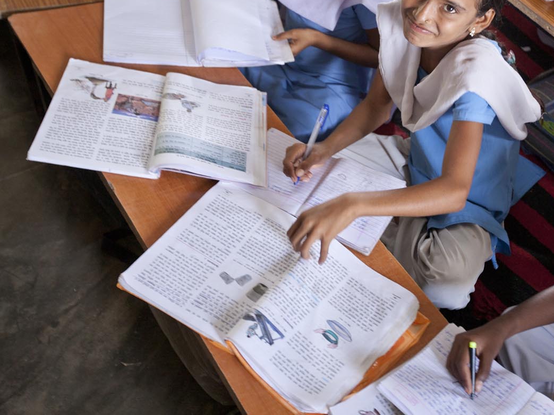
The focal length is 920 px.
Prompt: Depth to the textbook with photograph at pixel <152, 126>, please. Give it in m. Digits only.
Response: 1.45

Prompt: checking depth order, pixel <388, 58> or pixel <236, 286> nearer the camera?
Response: pixel <236, 286>

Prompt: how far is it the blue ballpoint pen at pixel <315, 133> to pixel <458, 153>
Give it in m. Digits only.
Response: 0.22

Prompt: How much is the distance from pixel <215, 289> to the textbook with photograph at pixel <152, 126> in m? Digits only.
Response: 0.32

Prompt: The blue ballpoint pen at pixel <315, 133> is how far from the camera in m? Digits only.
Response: 1.42

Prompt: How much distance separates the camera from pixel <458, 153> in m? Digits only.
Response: 1.40

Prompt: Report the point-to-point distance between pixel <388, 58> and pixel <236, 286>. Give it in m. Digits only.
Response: 0.51

